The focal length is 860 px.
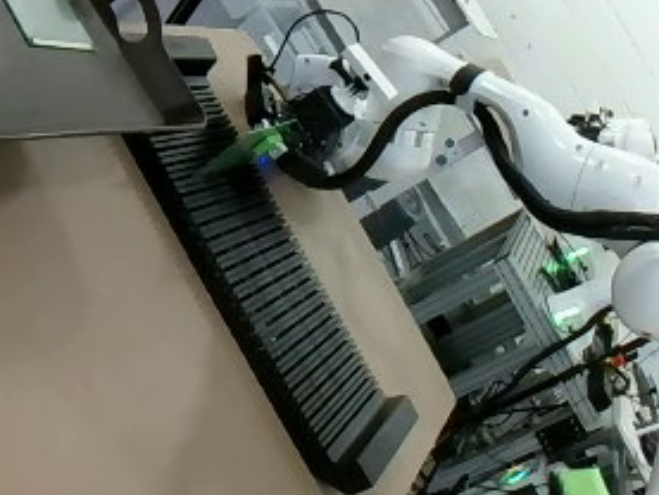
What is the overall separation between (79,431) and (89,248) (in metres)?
0.16

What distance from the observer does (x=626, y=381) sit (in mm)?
2703

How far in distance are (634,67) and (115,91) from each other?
370.2 centimetres

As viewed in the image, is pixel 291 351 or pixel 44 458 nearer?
pixel 44 458

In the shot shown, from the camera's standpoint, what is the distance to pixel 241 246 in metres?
0.83

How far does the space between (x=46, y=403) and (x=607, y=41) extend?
3872 millimetres

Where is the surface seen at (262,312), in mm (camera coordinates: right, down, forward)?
(-62, 61, 801)

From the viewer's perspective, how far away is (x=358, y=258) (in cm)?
109.8

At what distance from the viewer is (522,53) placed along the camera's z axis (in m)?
4.08

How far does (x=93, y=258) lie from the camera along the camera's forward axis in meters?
0.66

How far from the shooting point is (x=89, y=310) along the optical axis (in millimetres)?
624

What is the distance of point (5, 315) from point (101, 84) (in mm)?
219

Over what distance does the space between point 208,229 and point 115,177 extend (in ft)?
0.34

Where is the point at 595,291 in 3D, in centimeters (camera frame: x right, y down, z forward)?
(84.6, 13.7, 265.1)

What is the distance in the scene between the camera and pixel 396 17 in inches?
157.39

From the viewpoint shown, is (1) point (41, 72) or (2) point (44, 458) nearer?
(2) point (44, 458)

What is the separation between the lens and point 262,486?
703 millimetres

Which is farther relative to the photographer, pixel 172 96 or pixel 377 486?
pixel 377 486

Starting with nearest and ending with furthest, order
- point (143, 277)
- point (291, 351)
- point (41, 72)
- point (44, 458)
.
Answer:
point (44, 458)
point (41, 72)
point (143, 277)
point (291, 351)

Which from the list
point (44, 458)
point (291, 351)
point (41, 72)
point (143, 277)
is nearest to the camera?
point (44, 458)

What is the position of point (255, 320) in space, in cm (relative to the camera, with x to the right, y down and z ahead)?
(-6.7, 6.6, 78.3)

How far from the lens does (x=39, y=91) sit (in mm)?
595

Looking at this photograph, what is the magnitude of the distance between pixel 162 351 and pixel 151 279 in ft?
0.22
